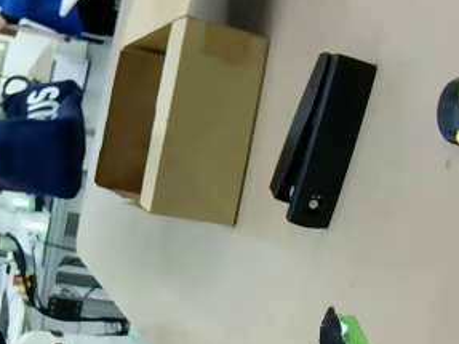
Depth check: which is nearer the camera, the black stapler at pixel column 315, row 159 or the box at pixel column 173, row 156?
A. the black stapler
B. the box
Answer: A
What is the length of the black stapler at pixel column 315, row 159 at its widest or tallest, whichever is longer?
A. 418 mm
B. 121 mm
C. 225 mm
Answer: B
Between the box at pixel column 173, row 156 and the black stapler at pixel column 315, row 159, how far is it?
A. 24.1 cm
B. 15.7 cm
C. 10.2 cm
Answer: B
